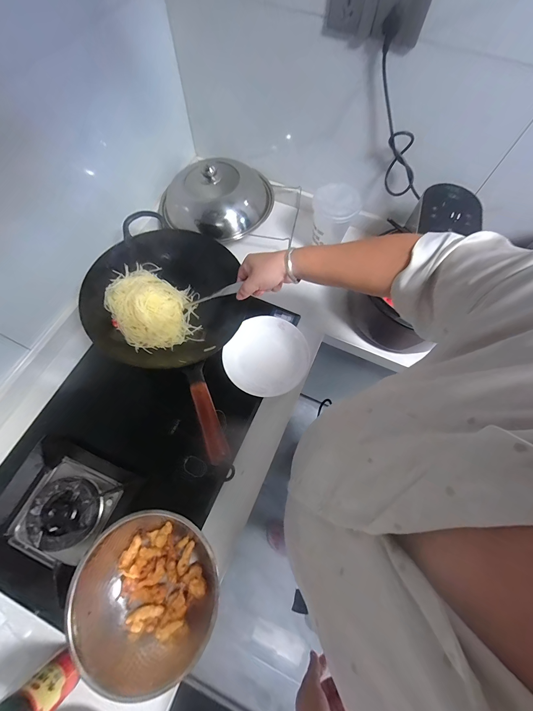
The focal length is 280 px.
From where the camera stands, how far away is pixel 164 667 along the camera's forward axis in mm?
450

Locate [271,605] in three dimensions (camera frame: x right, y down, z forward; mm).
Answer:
(21, 1079, 1216)

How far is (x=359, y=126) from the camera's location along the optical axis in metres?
0.69

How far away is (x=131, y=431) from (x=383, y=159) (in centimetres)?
91.6

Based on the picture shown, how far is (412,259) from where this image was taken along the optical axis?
1.217ft

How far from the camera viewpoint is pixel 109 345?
53.7cm

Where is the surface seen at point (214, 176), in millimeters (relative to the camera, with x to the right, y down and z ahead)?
(-140, -484, 762)

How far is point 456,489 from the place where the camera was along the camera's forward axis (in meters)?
0.19

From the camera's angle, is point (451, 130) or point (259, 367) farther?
point (451, 130)

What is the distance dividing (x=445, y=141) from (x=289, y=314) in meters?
0.68

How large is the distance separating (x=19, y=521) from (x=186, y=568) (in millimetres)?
344

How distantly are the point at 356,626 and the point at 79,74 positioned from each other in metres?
1.14

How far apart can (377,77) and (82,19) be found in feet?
2.16

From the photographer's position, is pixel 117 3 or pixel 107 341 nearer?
pixel 107 341

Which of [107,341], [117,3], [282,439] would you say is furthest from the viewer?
[282,439]

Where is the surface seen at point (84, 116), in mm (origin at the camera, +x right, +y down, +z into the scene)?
(-480, -632, 747)

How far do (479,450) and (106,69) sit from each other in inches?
42.15

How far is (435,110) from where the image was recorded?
0.72 metres

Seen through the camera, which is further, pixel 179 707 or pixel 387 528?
pixel 179 707

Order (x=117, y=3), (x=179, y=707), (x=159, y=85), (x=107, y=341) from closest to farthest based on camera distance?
(x=107, y=341), (x=117, y=3), (x=159, y=85), (x=179, y=707)

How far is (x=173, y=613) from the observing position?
49.0cm

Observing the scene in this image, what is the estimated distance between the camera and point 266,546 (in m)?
1.31

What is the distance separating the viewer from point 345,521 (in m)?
0.27
